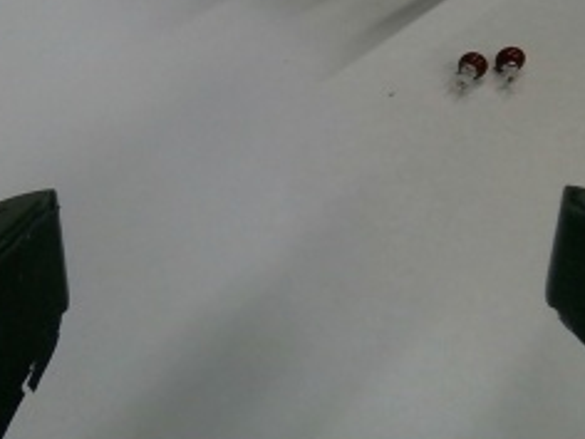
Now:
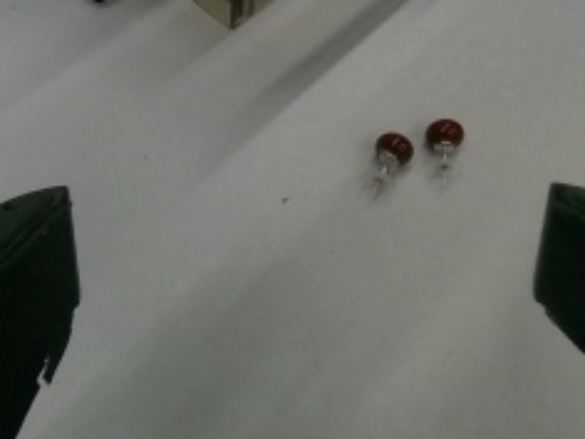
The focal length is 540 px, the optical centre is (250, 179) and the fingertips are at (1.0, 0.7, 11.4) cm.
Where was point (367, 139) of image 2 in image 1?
[451, 60]
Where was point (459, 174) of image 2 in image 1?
[520, 90]
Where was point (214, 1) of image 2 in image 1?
out of view
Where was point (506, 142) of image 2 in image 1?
[556, 71]
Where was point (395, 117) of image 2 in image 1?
[471, 49]
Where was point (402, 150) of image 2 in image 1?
[480, 65]
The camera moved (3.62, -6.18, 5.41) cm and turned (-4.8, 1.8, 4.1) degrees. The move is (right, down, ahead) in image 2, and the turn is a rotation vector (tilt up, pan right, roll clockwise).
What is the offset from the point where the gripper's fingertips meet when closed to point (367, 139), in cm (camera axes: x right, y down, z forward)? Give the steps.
Same point in image 1: (451, 60)
Lens distortion: small
With the camera's turn undone = (451, 60) rotated by (4.8, -1.8, -4.1) degrees = (426, -1)
Shift in y = -1 - 139 = -140 px
Pixels from centre = -1 - 179 = -180 px
Depth = (focal length * move down - pixels from centre * move ahead) / shift = (540 * (-6.18) - (-180) * 5.41) / (-140) = (-3337.2 - (-973.8)) / (-140) = -2363.4 / (-140) = 16.9 cm
Right of the camera = (x - centre x) * depth / focal length = (367 - 250) * 16.9 / 540 = 3.7 cm
Down from the camera = (y - centre y) * depth / focal length = (139 - 179) * 16.9 / 540 = -1.3 cm
From the fingertips = (right, down, depth) - fingertips = (3.7, -1.3, 16.9) - (1.0, 0.7, 11.4) = (2.7, -2.0, 5.5) cm
Between the fingers? no
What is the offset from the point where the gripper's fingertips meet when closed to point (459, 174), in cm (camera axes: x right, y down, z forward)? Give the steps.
Same point in image 1: (520, 90)
Lens distortion: small
With the camera's turn undone = (520, 90) rotated by (4.8, -1.8, -4.1) degrees = (495, 26)
Shift in y = 26 - 174 = -148 px
Pixels from centre = 26 - 179 = -153 px
Depth = (focal length * move down - pixels from centre * move ahead) / shift = (540 * (-6.18) - (-153) * 5.41) / (-148) = (-3337.2 - (-827.73)) / (-148) = -2509.47 / (-148) = 17.0 cm
Right of the camera = (x - centre x) * depth / focal length = (459 - 250) * 17.0 / 540 = 6.6 cm
Down from the camera = (y - centre y) * depth / focal length = (174 - 179) * 17.0 / 540 = -0.2 cm
From the fingertips = (right, down, depth) - fingertips = (6.6, -0.2, 17.0) - (1.0, 0.7, 11.4) = (5.6, -0.9, 5.6) cm
Between the fingers? no
